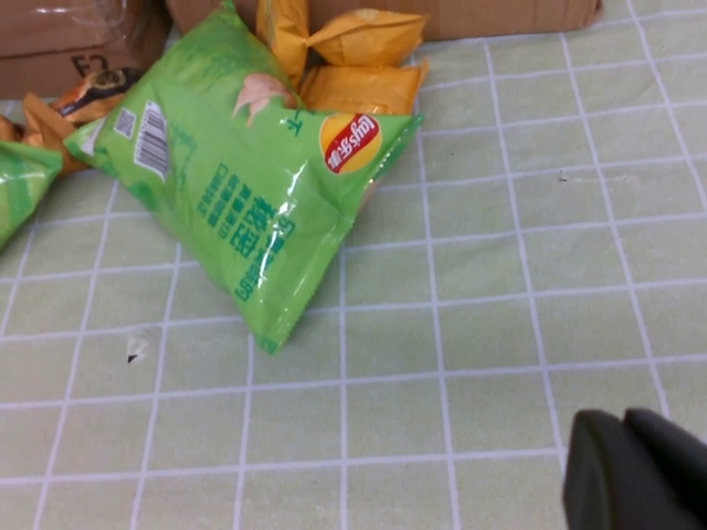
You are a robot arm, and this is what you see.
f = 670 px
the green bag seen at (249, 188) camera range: 12.9 in.
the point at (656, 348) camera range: 12.6 in.
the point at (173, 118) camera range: 14.3 in.
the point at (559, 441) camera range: 11.9 in.
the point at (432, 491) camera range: 11.7 in.
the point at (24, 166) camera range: 15.9 in.
